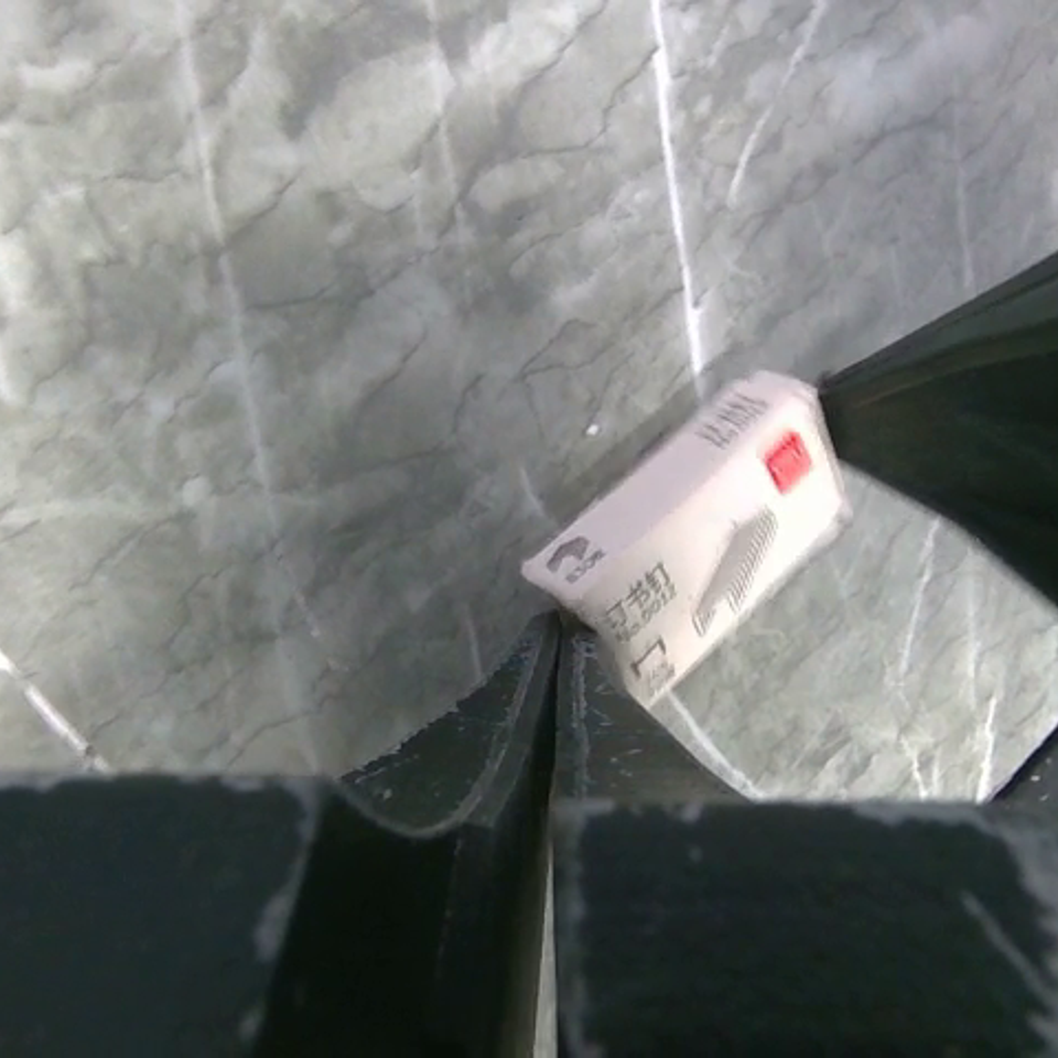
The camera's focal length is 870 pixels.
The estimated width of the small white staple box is 3 centimeters.
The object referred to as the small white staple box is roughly 5 centimeters long.
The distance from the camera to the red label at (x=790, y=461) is 15 centimeters.
